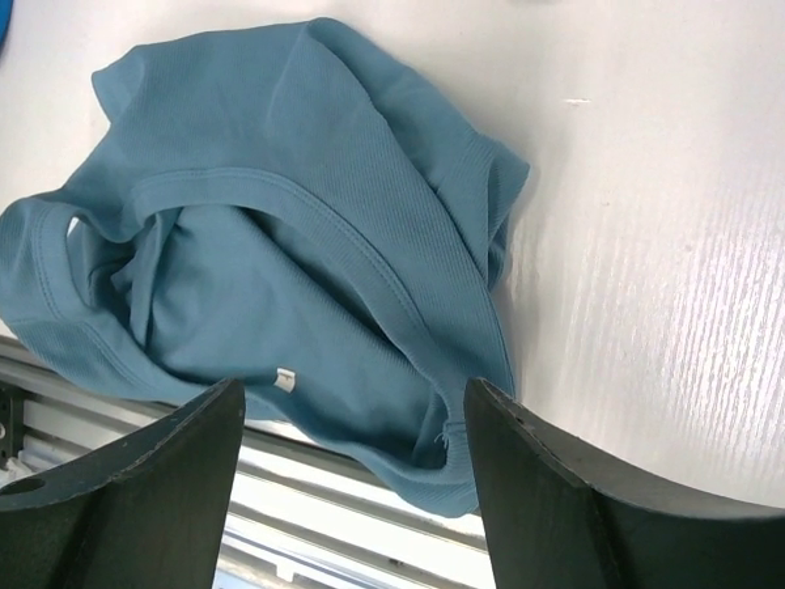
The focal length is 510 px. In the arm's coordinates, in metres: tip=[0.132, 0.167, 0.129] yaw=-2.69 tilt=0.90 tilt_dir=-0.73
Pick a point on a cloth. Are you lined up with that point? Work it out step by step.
Cloth: at (285, 210)
Spot straight below the gripper: (442, 352)
Gap right in the image ≈ -0.070 m
Gap up in the image ≈ 0.064 m
Image right, in the arm's axes = (cos(yaw), sin(yaw)) = (cos(-2.69), sin(-2.69)) = (-0.900, -0.436)
Image up, in the arm's axes = (-sin(yaw), cos(yaw)) = (0.436, -0.900)
Move = gap right * image right + gap up * image up = -0.070 * (-0.900, -0.436) + 0.064 * (0.436, -0.900) = (0.091, -0.027) m
New position = tip + move = (0.132, 0.167) + (0.091, -0.027) = (0.223, 0.140) m
Length of the move = sqrt(0.091^2 + (-0.027)^2) = 0.095 m
Lined up (within 0.02 m)? 0.095 >= 0.02, so no
